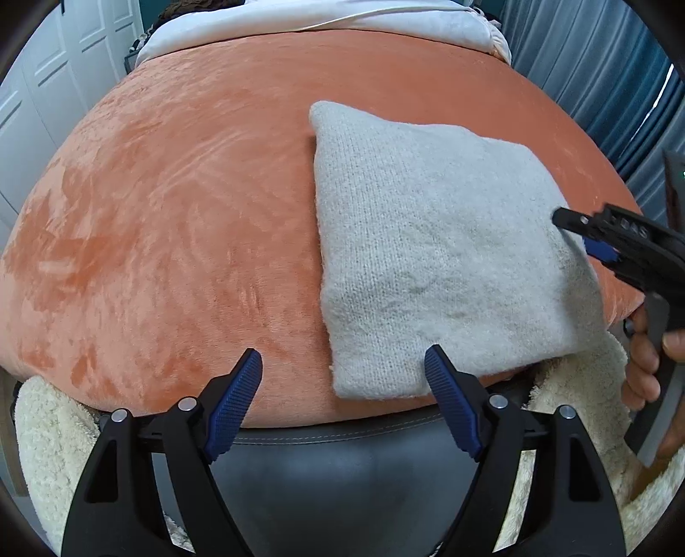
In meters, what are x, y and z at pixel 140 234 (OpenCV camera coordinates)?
(-0.191, -0.044, 0.191)

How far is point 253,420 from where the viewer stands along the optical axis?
150mm

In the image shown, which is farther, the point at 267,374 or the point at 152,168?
the point at 152,168

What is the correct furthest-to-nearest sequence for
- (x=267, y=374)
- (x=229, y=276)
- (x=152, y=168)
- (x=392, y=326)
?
(x=152, y=168), (x=229, y=276), (x=267, y=374), (x=392, y=326)

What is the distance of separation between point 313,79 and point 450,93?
264 millimetres

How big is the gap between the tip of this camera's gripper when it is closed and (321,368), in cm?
4.3

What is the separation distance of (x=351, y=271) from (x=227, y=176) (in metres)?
0.172

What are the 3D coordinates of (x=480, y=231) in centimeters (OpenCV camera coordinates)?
(9.0, -3.2, 15.1)

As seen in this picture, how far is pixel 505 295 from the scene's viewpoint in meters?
0.143

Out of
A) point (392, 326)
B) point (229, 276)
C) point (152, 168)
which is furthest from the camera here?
point (152, 168)

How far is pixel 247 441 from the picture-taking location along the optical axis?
149 millimetres

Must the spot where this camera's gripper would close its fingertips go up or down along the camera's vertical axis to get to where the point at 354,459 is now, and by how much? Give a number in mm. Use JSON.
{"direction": "down", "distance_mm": 88}

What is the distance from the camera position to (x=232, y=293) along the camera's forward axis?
17.9 cm

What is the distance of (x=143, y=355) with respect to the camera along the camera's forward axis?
0.150 meters

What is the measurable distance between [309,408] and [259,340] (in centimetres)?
5.7

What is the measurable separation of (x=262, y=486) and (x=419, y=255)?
185mm

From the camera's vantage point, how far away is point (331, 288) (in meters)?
0.145

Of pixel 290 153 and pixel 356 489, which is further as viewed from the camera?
pixel 290 153

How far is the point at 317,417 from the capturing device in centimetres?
15.7

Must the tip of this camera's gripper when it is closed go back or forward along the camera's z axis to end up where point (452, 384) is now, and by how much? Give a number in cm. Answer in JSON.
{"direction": "back", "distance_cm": 4.5}

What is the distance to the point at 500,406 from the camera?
0.223 feet

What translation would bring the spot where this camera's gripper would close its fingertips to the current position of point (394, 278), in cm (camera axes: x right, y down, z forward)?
(2.7, -3.6, 0.6)

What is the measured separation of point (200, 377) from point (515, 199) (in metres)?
0.265

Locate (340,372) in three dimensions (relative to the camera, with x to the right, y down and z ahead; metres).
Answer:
(-0.001, 0.051, 0.139)

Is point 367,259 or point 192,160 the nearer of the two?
point 367,259

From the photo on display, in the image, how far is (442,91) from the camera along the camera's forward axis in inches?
14.85

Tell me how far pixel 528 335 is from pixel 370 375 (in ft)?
0.363
